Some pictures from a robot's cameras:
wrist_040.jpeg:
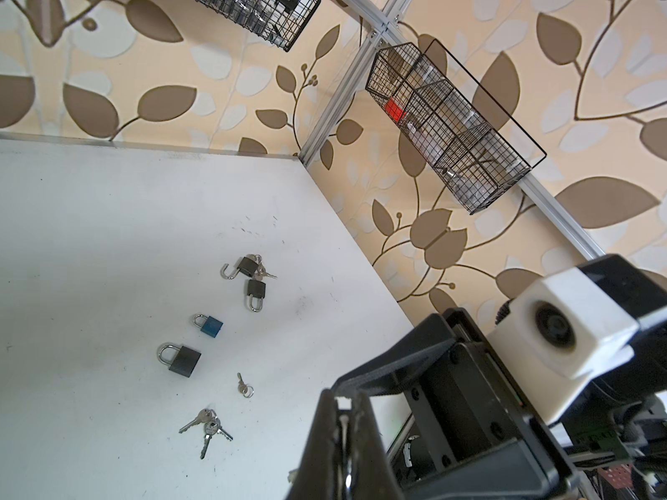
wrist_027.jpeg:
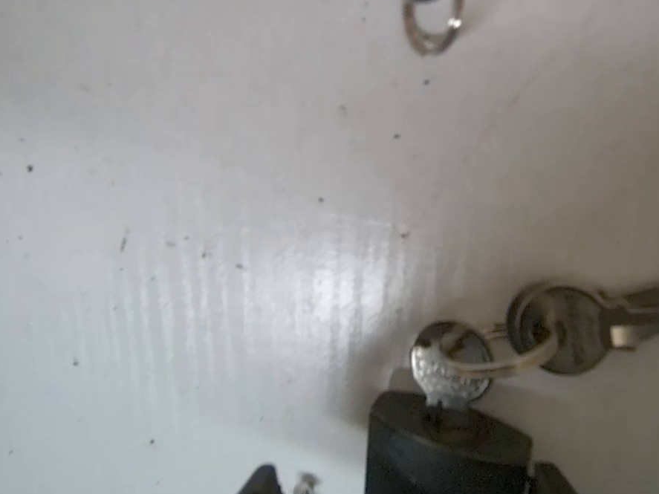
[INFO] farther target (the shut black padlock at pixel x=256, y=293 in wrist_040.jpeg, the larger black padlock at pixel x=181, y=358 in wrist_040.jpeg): shut black padlock
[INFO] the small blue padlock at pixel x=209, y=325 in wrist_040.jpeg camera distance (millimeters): 442
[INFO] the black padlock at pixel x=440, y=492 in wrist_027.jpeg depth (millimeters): 96
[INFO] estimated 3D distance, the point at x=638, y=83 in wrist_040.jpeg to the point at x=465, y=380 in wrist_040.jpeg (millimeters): 646
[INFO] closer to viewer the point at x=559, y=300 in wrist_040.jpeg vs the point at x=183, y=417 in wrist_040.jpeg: point at x=559, y=300 in wrist_040.jpeg
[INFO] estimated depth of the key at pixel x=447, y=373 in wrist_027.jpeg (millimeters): 97
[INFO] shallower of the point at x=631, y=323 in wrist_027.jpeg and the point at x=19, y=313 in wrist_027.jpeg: point at x=631, y=323 in wrist_027.jpeg
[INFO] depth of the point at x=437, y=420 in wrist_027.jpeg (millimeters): 99
